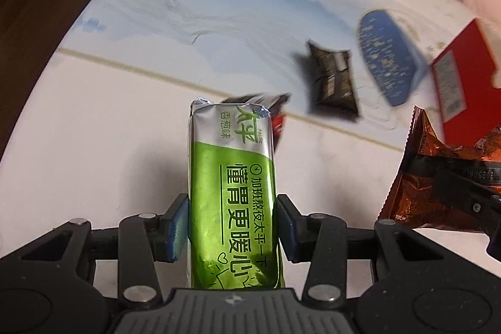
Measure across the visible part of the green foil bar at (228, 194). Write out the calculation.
Physical span ≈ 4.1 cm
Opposite edges: (189, 197), (275, 191)
Span in the image = √((275 - 189)² + (197 - 191)²) = 86 px
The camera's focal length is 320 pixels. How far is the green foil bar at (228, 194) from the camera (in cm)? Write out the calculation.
Depth = focal length × physical span / span in the image = 320 × 4.1 / 86 = 15.3 cm
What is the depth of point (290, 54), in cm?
32.5
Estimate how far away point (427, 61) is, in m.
0.394
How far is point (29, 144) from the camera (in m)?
0.216
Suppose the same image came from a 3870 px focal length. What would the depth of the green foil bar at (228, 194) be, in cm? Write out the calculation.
Depth = focal length × physical span / span in the image = 3870 × 4.1 / 86 = 184.5 cm
